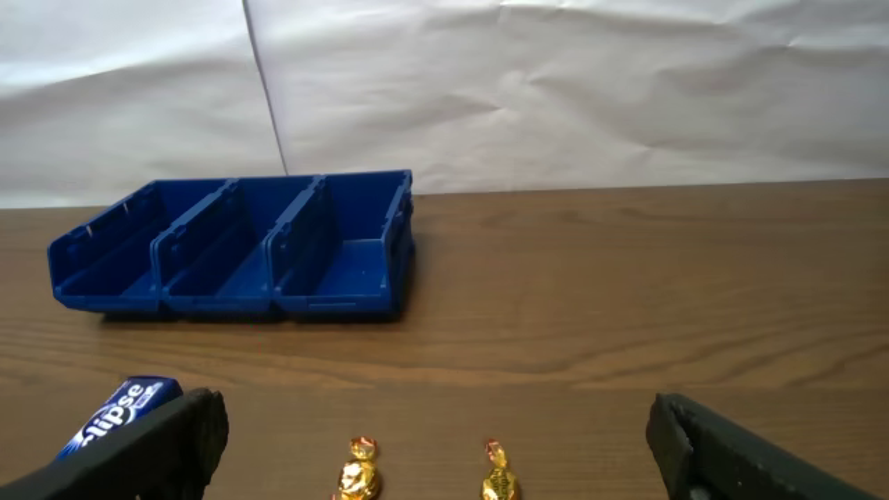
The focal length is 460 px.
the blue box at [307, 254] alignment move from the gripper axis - left: 0.127 metres, down: 0.121 metres
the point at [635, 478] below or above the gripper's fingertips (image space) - below
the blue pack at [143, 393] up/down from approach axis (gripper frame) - down: 0.149 metres
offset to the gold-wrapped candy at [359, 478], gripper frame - left: 0.047 metres, down: 0.151 metres, forward: 0.086 metres
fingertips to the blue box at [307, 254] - 0.335 metres
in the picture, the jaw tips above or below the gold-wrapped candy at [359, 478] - above
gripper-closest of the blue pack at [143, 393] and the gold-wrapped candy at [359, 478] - the gold-wrapped candy
